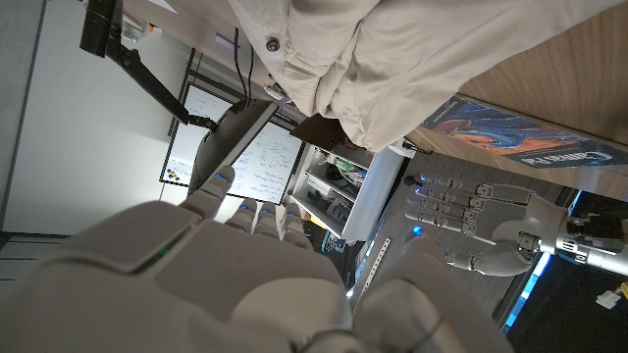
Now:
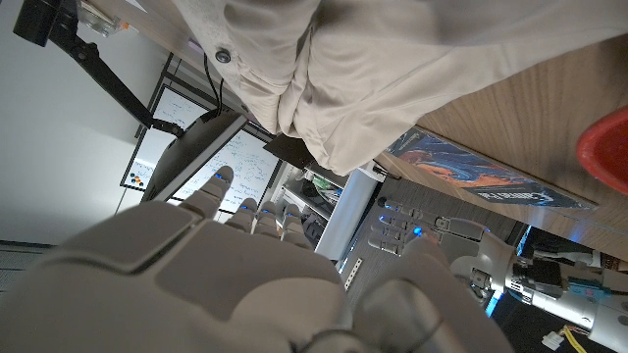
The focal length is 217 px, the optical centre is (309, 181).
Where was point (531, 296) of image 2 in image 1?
[586, 255]
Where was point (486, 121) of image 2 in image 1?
[536, 79]
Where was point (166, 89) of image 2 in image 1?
[191, 86]
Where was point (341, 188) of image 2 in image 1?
[366, 169]
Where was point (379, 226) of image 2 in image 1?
[416, 199]
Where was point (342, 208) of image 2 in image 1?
[369, 188]
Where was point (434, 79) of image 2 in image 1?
[485, 42]
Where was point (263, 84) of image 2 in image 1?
[307, 68]
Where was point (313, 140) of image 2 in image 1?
[350, 118]
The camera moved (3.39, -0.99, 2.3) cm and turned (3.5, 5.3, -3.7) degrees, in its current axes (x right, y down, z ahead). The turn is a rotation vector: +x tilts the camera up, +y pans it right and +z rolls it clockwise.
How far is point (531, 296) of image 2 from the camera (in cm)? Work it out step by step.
Same point in image 1: (586, 255)
Lens distortion: small, but non-square pixels can throw off triangulation
Estimated depth ≈ 26.7 cm
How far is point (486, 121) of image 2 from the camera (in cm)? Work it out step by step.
Same point in image 1: (536, 79)
Lens distortion: small, but non-square pixels can throw off triangulation
Estimated depth ≈ 24.8 cm
